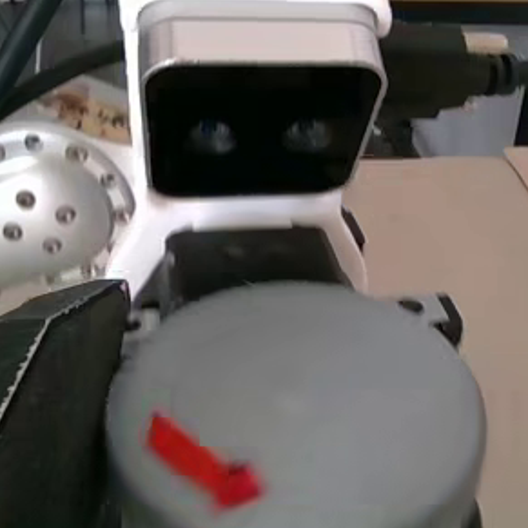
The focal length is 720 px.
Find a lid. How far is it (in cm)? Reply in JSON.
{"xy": [294, 416], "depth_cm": 8.5}
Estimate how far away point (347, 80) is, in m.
0.126
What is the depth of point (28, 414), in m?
0.066
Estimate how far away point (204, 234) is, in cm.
15.2
